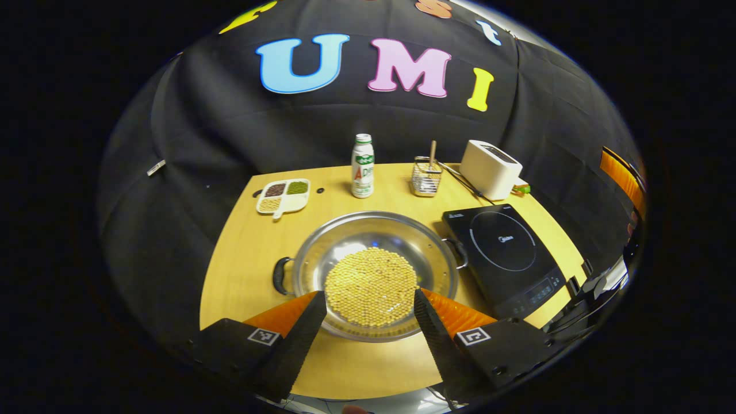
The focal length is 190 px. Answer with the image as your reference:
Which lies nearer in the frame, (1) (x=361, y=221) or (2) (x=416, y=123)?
(1) (x=361, y=221)

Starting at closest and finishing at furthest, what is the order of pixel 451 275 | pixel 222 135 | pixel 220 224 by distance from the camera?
pixel 451 275 < pixel 222 135 < pixel 220 224

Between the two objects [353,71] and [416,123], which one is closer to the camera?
[353,71]

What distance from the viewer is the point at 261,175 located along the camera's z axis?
639mm

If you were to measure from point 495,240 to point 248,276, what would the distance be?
554 millimetres

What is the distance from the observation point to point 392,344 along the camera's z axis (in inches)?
8.88

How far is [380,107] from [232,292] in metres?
0.815

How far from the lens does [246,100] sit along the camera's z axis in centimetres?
42.1

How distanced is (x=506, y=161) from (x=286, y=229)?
2.286 ft

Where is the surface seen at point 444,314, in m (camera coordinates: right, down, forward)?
(0.050, 0.077, 0.095)

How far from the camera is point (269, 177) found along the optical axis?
621 millimetres

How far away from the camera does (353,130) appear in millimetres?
661

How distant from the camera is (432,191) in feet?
1.738

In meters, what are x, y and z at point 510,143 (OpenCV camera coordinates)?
(0.860, -0.460, 0.786)

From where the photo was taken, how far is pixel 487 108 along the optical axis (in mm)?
670

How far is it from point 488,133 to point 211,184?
143.4cm

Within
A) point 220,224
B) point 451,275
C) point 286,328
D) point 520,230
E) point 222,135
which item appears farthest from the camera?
point 220,224

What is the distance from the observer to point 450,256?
29.5 cm

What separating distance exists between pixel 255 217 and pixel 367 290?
1.254ft

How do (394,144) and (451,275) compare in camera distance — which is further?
(394,144)

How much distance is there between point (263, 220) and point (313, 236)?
0.222 metres

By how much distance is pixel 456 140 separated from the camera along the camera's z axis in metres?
0.793

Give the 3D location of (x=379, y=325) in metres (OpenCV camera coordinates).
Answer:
(0.019, 0.215, 0.250)
